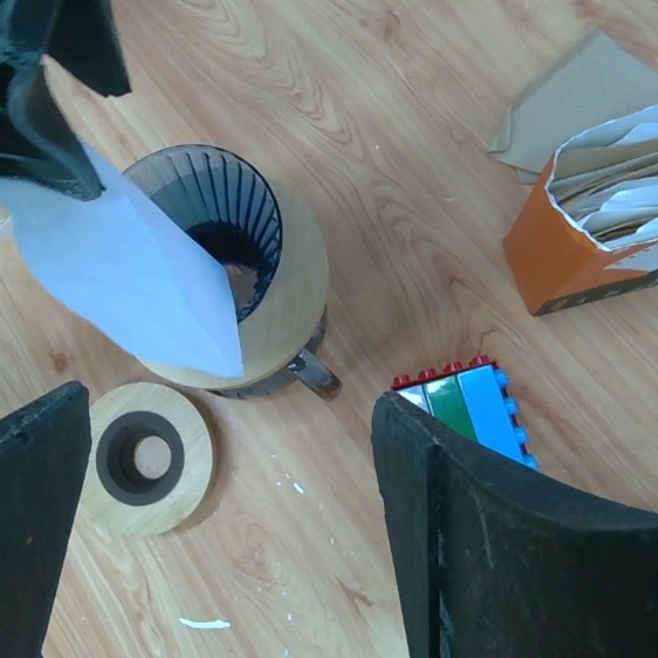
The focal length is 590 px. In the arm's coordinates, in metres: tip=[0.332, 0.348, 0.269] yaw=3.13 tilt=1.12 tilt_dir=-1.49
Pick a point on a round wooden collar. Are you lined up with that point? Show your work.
Round wooden collar: pixel (136, 503)
Going straight down, the gripper lands at: (320, 440)
Error right in the image ~ -0.119 m
Error up in the image ~ -0.039 m
Image right, in the arm's axes = (cos(yaw), sin(yaw)) = (cos(3.13), sin(3.13)) = (-1.000, 0.012)
Image up, in the arm's axes = (-sin(yaw), cos(yaw)) = (-0.012, -1.000)
Move = error right * image right + error up * image up = -0.119 * (-1.000, 0.012) + (-0.039) * (-0.012, -1.000) = (0.119, 0.038) m
Goal = tip + move = (0.332, 0.348) + (0.119, 0.038) = (0.451, 0.386) m
Distance to move = sqrt(0.119**2 + 0.038**2) = 0.125 m
Lined up (within 0.02 m)? 0.125 >= 0.02, so no
